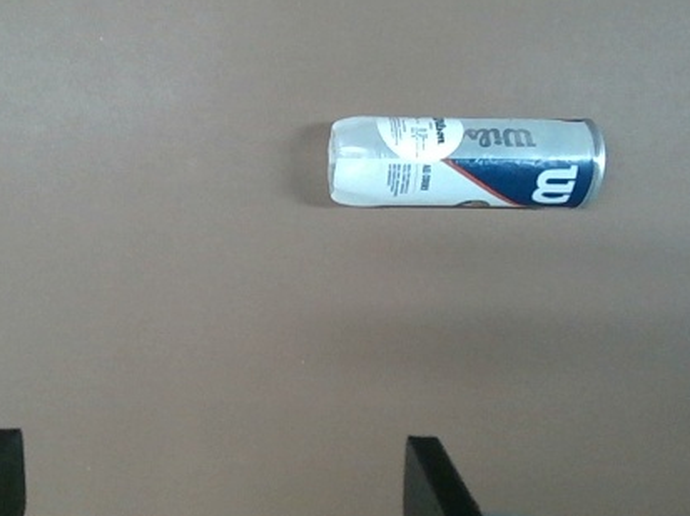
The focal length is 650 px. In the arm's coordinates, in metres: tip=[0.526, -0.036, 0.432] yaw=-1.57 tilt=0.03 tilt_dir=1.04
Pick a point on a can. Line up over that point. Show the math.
Can: pixel (515, 162)
Going straight down, the gripper lands at: (258, 260)
Gap right in the image ≈ 0.206 m
Gap up in the image ≈ 0.083 m
Image right, in the arm's axes = (cos(yaw), sin(yaw)) = (cos(-1.57), sin(-1.57)) = (0.001, -1.000)
Image up, in the arm's axes = (-sin(yaw), cos(yaw)) = (1.000, 0.001)
Move = gap right × image right + gap up × image up = 0.206 × (0.001, -1.000) + 0.083 × (1.000, 0.001) = (0.083, -0.206) m
New position = tip + move = (0.526, -0.036) + (0.083, -0.206) = (0.609, -0.242) m
Distance to move = √(0.083² + (-0.206)²) = 0.222 m
Lined up before moving (within 0.02 m)? 0.222 ≥ 0.02, so no
